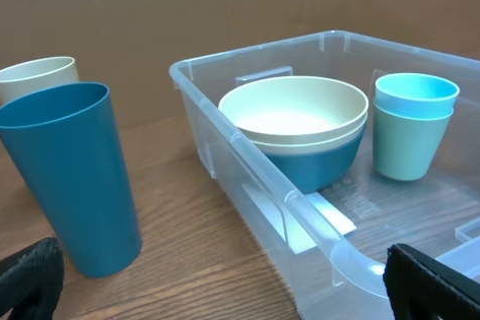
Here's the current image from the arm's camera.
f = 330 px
<question>If the gripper's shell got scuffed by the dark blue tall cup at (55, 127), which side, left or right in the camera's view, would the scuff least likely be on?</question>
<answer>right</answer>
<question>For someone behind the camera facing the same way, is the container at (470, 213) on their left-hand side?</question>
<answer>no</answer>
<question>If a marble started at the dark blue tall cup and rolled straight toward the right edge of the photo, would it cross the photo's centre line?</question>
<answer>yes</answer>
